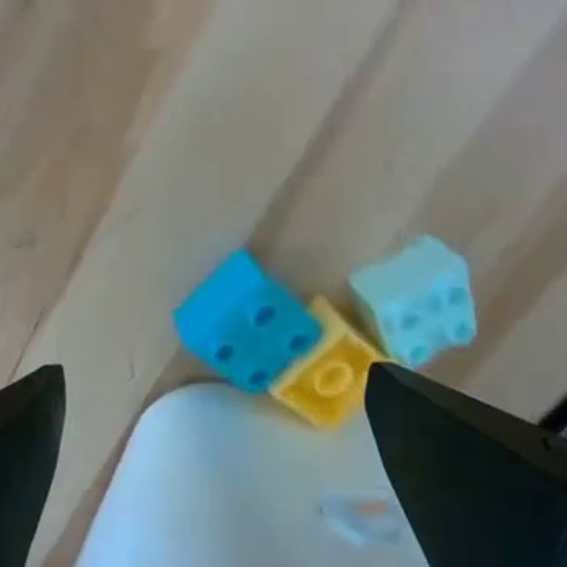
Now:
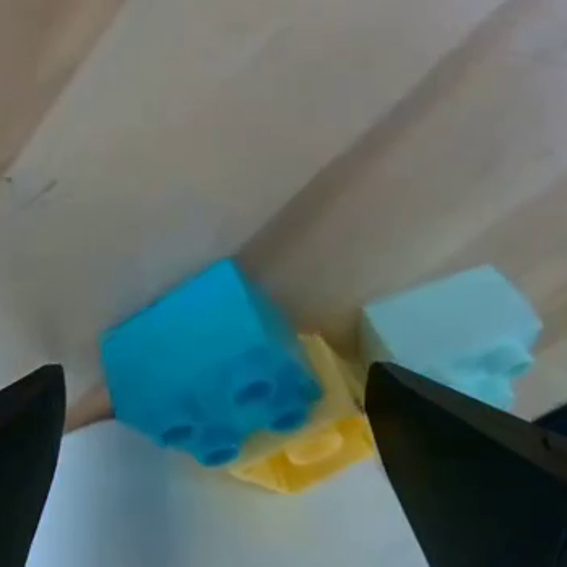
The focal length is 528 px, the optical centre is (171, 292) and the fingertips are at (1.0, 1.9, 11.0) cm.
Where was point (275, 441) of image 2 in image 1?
[296, 362]
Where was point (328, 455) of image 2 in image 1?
[344, 388]
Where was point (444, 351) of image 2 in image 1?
[409, 297]
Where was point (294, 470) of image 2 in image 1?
[322, 400]
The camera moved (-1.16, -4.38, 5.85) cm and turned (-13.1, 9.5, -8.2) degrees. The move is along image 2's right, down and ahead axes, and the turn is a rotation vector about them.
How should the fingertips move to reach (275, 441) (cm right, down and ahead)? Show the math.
In image 1: (296, 362)
Lens distortion: small
Without the rotation = (296, 362) rotated by (13.1, -9.5, 8.2) degrees = (203, 251)
Parallax in y = 251 − 441 = -190 px
Pixels from centre = 251 − 292 = -41 px
Depth = (focal length × move down − pixels from centre × move ahead) / parallax = (528 × (-4.38) − (-41) × 5.85) / (-190) = (-2312.64 − (-239.85)) / (-190) = -2072.79 / (-190) = 10.9 cm
Right of the camera = (x − centre x) × depth / focal length = (275 − 171) × 10.9 / 528 = 2.1 cm
Down from the camera = (y − centre y) × depth / focal length = (441 − 292) × 10.9 / 528 = 3.1 cm
Offset = (right, down, depth) − fingertips = (2.1, 3.1, 10.9) − (1.0, 1.9, 11.0) = (1.1, 1.2, -0.1) cm
Would closing now pinch that exact spot? maybe
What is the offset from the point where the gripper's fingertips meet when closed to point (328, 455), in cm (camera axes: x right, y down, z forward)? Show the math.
In image 1: (344, 388)
Lens distortion: small
Without the rotation = (344, 388) rotated by (13.1, -9.5, 8.2) degrees = (243, 281)
Parallax in y = 281 − 455 = -174 px
Pixels from centre = 281 − 292 = -11 px
Depth = (focal length × move down − pixels from centre × move ahead) / parallax = (528 × (-4.38) − (-11) × 5.85) / (-174) = (-2312.64 − (-64.35)) / (-174) = -2248.29 / (-174) = 12.9 cm
Right of the camera = (x − centre x) × depth / focal length = (328 − 171) × 12.9 / 528 = 3.8 cm
Down from the camera = (y − centre y) × depth / focal length = (455 − 292) × 12.9 / 528 = 4.0 cm
Offset = (right, down, depth) − fingertips = (3.8, 4.0, 12.9) − (1.0, 1.9, 11.0) = (2.8, 2.1, 1.9) cm
Would closing now pinch that exact spot? no
